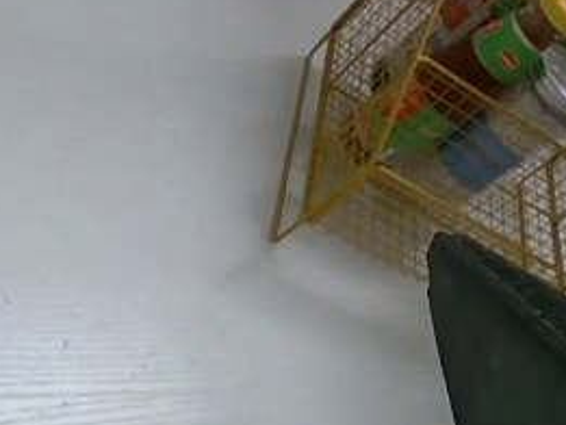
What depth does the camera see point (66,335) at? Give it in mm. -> 484
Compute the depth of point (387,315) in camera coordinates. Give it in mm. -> 643
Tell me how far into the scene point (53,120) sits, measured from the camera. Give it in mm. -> 552
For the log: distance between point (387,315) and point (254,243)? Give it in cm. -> 11.8
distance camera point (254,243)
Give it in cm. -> 60.3
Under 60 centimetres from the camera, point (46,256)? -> yes
